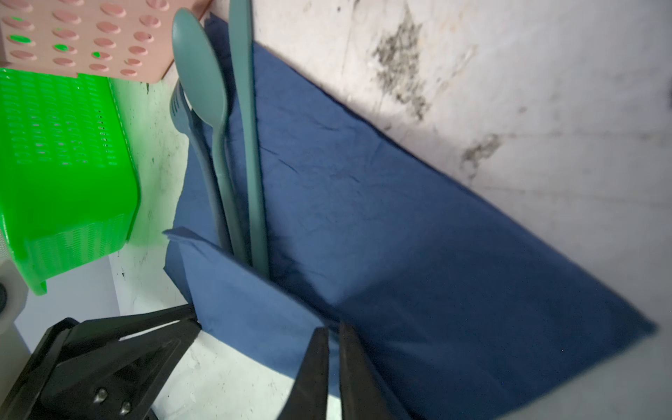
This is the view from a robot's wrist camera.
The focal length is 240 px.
To set a cup down as far from the green basket seen at [68, 180] as possible, which side of the image should it go on, right or left? Return JSON.
Answer:
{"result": "right"}
Which way should the camera pan to push the spoon seen at [201, 79] further from the centre of the view, left or right? Return JSON.
Answer:
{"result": "right"}
